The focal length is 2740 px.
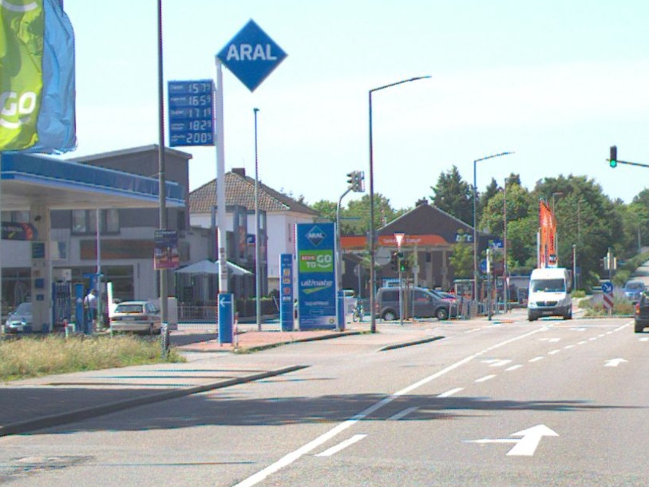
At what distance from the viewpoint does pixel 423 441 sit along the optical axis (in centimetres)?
2607

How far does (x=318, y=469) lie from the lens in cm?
2275

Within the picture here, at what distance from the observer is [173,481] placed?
2178 centimetres

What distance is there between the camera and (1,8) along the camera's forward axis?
48.5m

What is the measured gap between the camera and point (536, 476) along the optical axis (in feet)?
71.0

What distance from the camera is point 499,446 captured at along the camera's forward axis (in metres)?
25.5

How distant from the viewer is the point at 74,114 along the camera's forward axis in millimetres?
52839

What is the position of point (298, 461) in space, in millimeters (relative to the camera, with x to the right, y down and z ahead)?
(-226, 1878, 23679)

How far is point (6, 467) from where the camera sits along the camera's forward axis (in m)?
24.2

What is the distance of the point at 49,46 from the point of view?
160ft

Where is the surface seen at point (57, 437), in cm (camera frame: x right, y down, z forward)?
(-277, 202, 2862)

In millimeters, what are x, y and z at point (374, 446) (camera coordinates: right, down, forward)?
(474, 1903, 25786)
